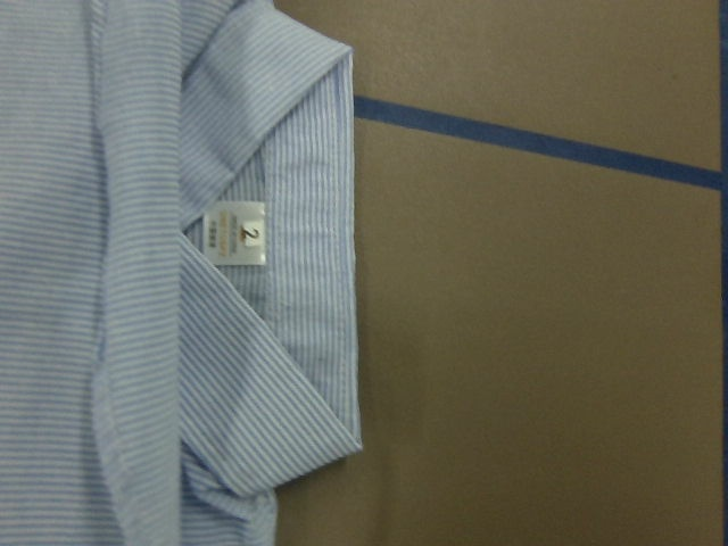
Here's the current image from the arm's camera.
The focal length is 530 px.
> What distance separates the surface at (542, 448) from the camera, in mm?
229 millimetres
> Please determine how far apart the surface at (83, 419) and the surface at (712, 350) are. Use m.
0.278 metres
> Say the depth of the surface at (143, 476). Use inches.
6.6 inches
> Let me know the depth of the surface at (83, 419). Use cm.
17.9 centimetres
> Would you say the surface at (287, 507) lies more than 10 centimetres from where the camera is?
yes
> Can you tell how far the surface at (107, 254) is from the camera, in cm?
18.0 centimetres
